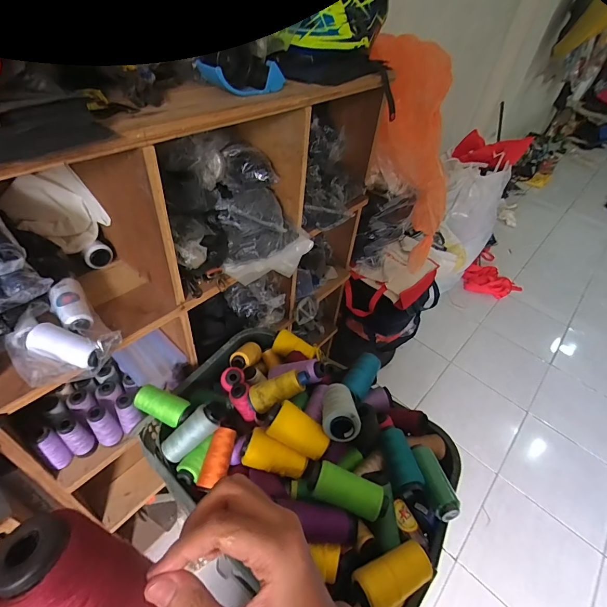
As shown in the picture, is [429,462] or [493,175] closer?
[429,462]

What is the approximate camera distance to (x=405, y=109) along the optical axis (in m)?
0.939

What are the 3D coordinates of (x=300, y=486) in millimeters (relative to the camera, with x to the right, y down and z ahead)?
(-5, 281, 542)

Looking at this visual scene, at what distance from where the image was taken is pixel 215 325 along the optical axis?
34.86 inches

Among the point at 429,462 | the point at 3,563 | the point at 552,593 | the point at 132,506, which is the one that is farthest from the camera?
the point at 552,593

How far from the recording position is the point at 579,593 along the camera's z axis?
3.901 ft

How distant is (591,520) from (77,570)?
1910 millimetres

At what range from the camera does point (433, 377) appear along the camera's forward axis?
1772mm

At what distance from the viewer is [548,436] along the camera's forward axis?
159.4cm

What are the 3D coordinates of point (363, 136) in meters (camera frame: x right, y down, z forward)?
(0.158, -0.443, 0.939)

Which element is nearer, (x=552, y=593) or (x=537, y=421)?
(x=552, y=593)

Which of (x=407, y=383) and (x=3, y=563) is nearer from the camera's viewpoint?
(x=3, y=563)

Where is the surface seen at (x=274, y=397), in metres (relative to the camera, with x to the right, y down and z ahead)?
(-0.053, 0.171, 0.642)

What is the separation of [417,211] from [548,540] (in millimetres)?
1272

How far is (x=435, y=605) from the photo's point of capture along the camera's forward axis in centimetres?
120.6

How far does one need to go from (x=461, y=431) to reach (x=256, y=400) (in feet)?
4.558

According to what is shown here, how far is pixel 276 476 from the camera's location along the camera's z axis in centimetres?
56.1

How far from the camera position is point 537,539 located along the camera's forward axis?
4.185 ft

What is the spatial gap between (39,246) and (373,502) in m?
0.691

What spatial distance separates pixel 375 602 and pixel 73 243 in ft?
2.600

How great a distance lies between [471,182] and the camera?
140.7 cm

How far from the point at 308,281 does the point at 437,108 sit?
1.863 ft

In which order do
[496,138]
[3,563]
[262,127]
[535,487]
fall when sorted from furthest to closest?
[496,138] > [535,487] > [262,127] > [3,563]
